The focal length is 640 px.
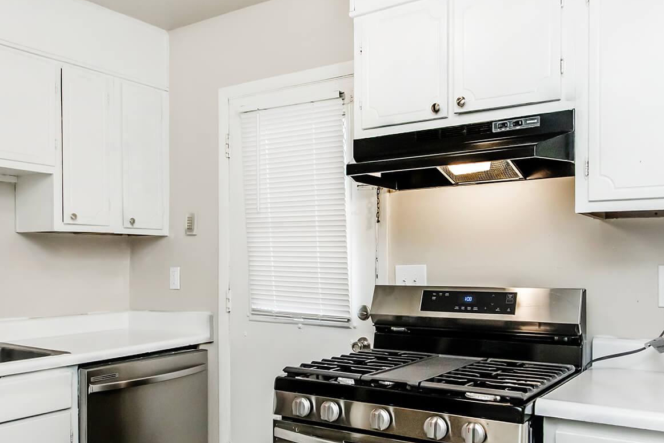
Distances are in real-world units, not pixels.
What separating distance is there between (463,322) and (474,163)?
0.63m

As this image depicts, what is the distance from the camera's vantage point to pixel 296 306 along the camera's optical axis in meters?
3.02

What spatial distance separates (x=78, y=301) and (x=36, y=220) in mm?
536

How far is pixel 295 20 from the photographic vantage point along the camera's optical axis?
10.3 feet

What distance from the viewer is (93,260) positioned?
3561mm

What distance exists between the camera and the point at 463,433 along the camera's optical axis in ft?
5.43

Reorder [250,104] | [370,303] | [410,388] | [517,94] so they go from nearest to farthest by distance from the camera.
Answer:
[410,388], [517,94], [370,303], [250,104]

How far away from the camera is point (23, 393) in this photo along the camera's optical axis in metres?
2.50

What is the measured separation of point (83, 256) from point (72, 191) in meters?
0.51

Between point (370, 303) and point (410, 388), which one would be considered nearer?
point (410, 388)

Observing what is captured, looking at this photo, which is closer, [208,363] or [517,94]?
[517,94]

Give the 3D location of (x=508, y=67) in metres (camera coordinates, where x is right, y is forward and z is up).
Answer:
(0.59, 2.13, 0.51)

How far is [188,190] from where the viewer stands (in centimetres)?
351

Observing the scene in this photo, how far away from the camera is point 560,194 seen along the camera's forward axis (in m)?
2.31

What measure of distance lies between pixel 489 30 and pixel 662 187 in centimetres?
77

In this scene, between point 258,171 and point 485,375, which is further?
point 258,171

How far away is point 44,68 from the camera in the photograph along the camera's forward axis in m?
3.08

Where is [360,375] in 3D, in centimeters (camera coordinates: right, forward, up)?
(9, 195, -48)

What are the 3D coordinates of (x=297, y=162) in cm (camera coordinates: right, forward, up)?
(-16, 306, 27)

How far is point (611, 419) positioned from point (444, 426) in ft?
1.39

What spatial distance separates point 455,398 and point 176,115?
251 cm

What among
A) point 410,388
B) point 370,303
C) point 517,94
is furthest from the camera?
point 370,303

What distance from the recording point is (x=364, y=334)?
279cm
